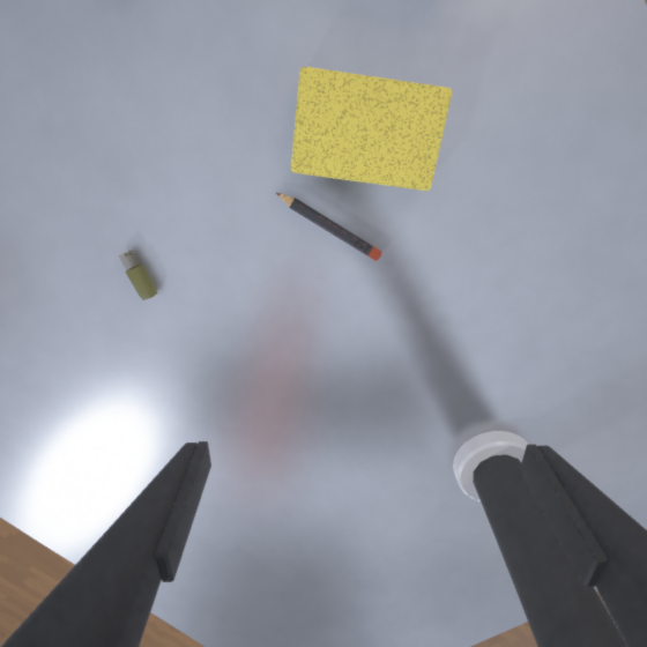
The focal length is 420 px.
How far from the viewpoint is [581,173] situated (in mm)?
359

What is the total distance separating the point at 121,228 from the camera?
0.383 m

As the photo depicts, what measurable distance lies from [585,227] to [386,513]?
0.387m

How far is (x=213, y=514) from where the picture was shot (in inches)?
20.87

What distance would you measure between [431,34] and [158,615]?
776 mm

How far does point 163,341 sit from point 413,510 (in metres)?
0.358

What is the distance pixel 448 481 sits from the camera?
0.503 meters

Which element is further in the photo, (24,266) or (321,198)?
(24,266)

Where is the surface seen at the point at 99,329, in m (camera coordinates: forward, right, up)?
(0.425, -0.224, -0.006)

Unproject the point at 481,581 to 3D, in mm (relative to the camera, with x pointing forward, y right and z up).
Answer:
(577, 215, -352)

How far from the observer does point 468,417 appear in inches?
18.30

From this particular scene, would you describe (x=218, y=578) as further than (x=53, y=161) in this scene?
Yes

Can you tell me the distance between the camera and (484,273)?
0.397m

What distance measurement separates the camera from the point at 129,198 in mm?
372

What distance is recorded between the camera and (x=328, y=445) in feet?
1.584

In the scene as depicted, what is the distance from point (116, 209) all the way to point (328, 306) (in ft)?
0.690
